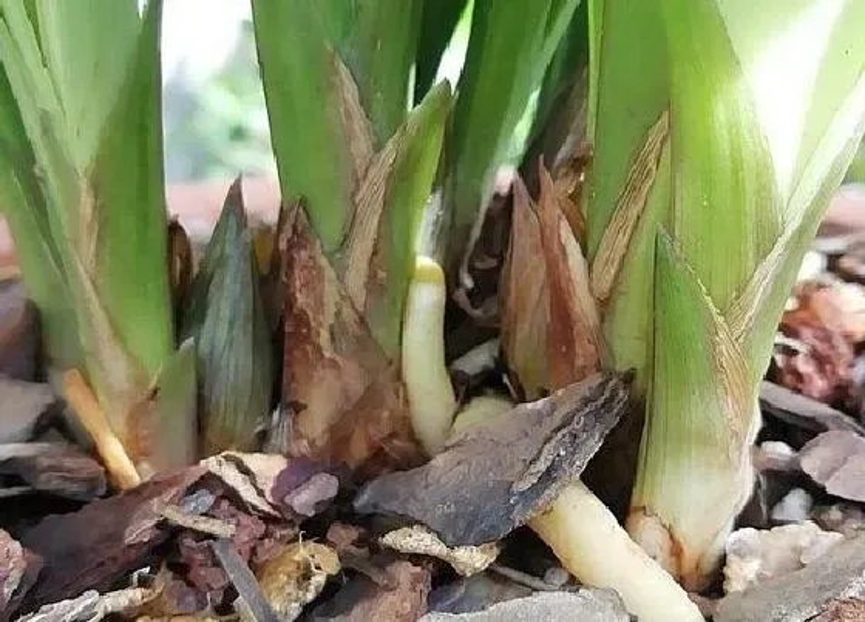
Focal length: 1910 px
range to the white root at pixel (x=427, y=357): 29.4 centimeters
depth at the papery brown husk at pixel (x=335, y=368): 29.0 centimeters
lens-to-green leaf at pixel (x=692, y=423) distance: 26.5 centimeters
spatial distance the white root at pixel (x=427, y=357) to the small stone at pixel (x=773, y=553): 6.0 centimeters
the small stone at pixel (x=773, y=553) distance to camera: 27.8 centimeters
